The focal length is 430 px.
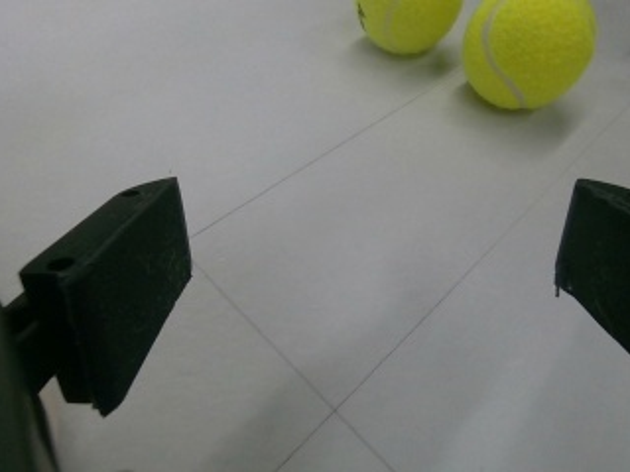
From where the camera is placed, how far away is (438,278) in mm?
166

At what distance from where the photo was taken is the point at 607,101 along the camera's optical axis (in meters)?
0.247

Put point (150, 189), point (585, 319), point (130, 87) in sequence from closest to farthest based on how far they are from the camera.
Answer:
1. point (150, 189)
2. point (585, 319)
3. point (130, 87)

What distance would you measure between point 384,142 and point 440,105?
5.0 cm

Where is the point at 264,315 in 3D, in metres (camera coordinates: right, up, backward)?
(-0.018, -0.029, -0.156)

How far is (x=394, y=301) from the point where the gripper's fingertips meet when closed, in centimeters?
6.3

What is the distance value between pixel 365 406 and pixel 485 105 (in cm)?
18.9

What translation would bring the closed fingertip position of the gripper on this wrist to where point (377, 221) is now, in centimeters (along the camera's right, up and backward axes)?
(1.5, 0.2, -7.8)

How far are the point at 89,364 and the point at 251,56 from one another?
0.796ft

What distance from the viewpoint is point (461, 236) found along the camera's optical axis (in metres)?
0.180

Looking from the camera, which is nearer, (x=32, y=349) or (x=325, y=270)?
(x=32, y=349)

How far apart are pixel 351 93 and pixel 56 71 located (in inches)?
6.73

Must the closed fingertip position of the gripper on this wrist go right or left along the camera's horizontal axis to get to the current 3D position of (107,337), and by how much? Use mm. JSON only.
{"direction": "left", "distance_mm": 45}

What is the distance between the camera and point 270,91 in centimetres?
24.7

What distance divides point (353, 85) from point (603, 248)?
0.684 ft

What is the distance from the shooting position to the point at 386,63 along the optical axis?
0.269 metres

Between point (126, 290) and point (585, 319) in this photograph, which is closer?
point (126, 290)

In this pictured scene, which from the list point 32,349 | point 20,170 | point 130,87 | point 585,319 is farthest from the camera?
point 130,87

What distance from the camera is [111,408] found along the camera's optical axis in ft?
0.241

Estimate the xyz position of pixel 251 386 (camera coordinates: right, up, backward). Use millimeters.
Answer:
(-20, -49, -139)

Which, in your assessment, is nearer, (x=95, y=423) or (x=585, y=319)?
(x=95, y=423)

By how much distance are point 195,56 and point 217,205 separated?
131 mm

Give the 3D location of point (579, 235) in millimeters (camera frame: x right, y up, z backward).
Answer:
(46, 0, -71)

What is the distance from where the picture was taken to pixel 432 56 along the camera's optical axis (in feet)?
0.905

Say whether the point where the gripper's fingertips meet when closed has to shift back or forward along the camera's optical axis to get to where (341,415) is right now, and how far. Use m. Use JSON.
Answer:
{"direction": "forward", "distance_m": 0.026}

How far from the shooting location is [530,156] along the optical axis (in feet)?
0.703

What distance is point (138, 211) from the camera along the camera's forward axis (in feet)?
0.267
